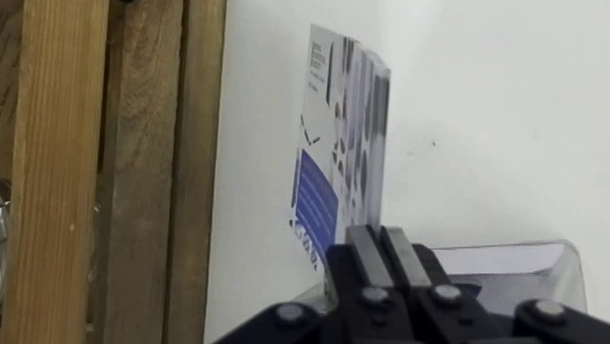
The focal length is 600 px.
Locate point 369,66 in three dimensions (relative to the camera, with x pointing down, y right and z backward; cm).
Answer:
(-3.0, 1.8, -17.4)

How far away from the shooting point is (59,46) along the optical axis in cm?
28.9

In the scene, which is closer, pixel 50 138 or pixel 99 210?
pixel 50 138

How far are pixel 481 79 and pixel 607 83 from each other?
0.181ft

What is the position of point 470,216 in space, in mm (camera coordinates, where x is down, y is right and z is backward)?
(22, 82, -304)

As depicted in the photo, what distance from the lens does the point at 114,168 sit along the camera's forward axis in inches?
12.57

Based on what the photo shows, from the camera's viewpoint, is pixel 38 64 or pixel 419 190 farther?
pixel 419 190

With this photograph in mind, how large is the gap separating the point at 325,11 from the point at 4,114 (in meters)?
0.196

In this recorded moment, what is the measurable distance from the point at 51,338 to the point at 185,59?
0.178 m

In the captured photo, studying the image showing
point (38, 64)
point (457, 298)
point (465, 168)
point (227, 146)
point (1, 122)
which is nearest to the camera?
point (457, 298)

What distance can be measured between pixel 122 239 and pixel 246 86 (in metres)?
0.127

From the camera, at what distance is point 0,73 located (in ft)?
1.067

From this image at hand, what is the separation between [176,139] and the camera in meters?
0.360

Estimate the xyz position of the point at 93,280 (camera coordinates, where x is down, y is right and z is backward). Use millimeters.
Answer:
(59, -115, -315)

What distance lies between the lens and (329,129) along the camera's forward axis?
0.208 metres

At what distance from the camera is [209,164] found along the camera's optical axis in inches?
15.26

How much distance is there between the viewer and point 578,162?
28.1 cm

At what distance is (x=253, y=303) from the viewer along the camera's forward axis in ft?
1.217

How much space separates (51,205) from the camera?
0.287 m

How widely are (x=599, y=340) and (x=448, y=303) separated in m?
0.028

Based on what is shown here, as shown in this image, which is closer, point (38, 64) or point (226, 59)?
point (38, 64)

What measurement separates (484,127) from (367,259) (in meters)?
0.177

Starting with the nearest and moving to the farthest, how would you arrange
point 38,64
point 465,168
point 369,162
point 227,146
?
point 369,162 → point 38,64 → point 465,168 → point 227,146
